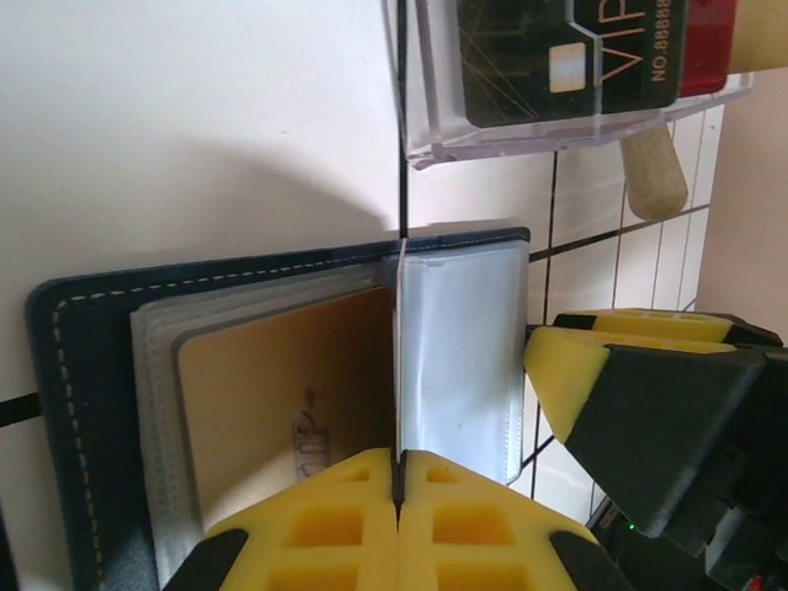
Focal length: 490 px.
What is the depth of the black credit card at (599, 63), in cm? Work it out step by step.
Real span ≈ 5.4 cm
Opposite edges: (462, 63), (681, 63)
Apparent span = 681 − 462 = 219 px
Distance = focal length × real span ÷ apparent span = 490 × 5.4 ÷ 219 = 12.1 cm
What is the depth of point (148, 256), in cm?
8.6
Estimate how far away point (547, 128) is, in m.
0.135
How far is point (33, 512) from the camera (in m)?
0.079
